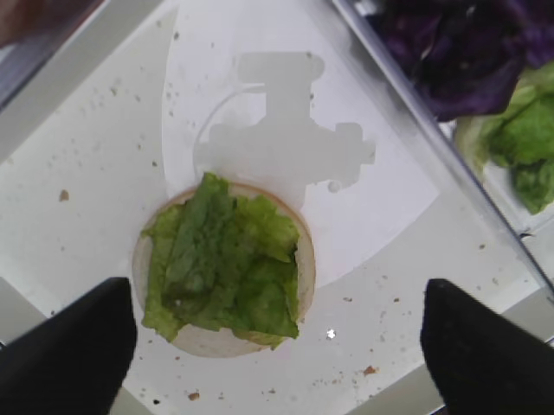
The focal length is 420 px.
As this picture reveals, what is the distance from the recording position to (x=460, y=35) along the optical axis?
18.1 cm

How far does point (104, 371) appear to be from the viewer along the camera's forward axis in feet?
0.333

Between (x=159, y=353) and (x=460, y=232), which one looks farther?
(x=159, y=353)

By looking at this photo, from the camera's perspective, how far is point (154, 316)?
0.699ft

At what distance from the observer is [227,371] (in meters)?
0.251

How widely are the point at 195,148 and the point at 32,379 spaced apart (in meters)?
0.150

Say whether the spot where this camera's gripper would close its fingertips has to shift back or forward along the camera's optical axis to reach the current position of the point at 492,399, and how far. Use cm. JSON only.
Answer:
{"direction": "back", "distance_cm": 3.5}

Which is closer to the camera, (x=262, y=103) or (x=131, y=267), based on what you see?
(x=262, y=103)

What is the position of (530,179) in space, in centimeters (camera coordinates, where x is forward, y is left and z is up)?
(20.4, -12.0, 0.7)

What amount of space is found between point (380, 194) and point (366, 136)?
0.031m

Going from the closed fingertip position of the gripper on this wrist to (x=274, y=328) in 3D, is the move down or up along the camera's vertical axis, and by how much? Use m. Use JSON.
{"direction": "down", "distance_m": 0.029}

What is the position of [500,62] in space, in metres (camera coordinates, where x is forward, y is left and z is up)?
(0.176, -0.091, 0.055)

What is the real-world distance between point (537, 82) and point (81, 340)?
201 millimetres

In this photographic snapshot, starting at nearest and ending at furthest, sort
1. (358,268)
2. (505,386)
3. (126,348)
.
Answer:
(505,386)
(126,348)
(358,268)

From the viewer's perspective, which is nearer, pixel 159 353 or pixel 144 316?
pixel 144 316

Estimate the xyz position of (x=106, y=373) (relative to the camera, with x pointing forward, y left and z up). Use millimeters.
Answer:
(103, 42, -43)

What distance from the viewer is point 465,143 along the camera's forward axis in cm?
20.1

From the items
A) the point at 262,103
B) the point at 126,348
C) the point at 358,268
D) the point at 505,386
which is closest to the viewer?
the point at 505,386

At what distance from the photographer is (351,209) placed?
22.2 cm

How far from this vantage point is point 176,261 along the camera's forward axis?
0.671ft

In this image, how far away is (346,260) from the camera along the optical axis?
0.230 meters

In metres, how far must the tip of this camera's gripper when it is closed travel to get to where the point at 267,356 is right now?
0.143

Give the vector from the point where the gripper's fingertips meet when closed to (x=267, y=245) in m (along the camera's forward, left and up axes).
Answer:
(0.086, 0.005, 0.008)

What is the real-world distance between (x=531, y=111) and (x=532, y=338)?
0.457ft

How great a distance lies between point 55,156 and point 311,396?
7.76 inches

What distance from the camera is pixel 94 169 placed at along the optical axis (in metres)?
0.217

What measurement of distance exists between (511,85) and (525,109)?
0.072 feet
